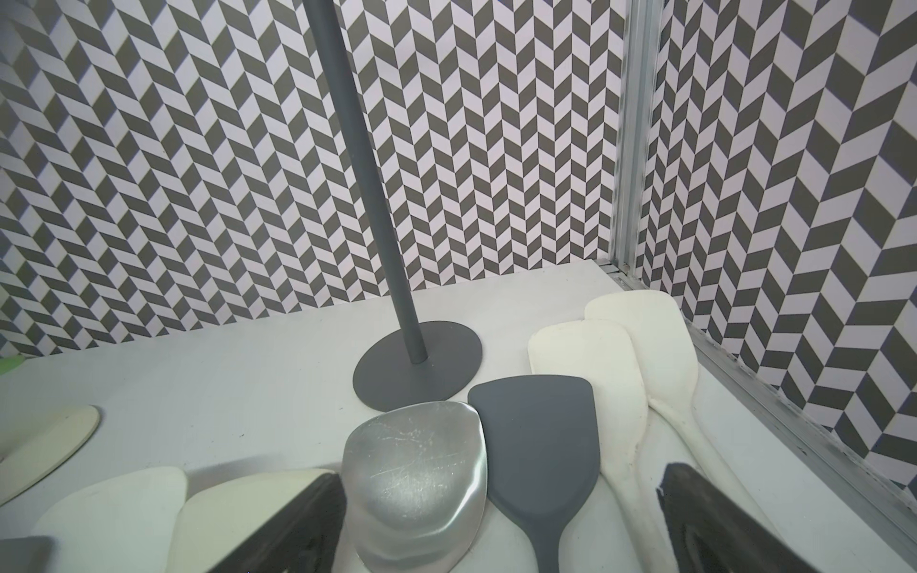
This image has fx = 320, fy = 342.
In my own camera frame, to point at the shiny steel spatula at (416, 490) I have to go down.
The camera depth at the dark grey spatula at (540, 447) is 197 millimeters.
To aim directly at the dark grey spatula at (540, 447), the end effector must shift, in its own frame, down.
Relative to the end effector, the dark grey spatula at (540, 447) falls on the right.
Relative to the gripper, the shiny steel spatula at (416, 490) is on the left.
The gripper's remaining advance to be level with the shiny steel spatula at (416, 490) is 56 millimeters.
